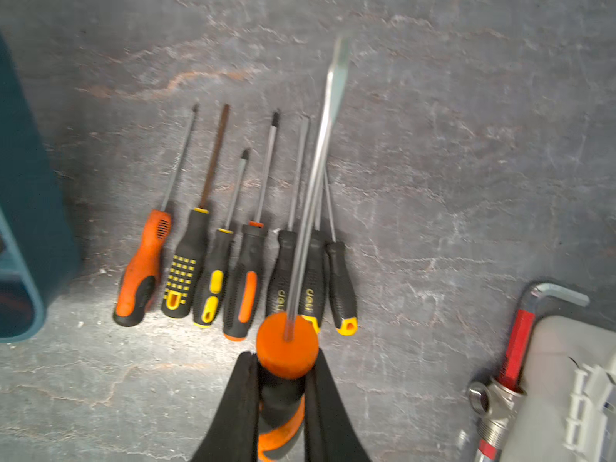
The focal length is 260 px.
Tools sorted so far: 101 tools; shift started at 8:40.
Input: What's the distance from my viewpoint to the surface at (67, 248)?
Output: 19.9 centimetres
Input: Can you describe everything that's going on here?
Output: A dark gripper is holding a long screwdriver with an orange and black handle over a row of other screwdrivers laid out on a mottled grey surface. Part of a blue container shows on the left. On the right there are some metal tools, one with a red handle, beside a pale grey plastic object.
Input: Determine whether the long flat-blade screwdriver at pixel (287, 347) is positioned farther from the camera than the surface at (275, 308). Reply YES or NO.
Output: NO
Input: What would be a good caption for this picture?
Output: A gripper holds a long screwdriver above a row of smaller ones on a grey stone-look surface.
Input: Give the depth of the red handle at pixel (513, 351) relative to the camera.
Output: 25.9 centimetres
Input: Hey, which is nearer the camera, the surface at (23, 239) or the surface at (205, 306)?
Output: the surface at (23, 239)
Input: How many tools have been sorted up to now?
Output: 101 tools
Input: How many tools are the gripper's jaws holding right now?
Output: The jaws are holding one tool.
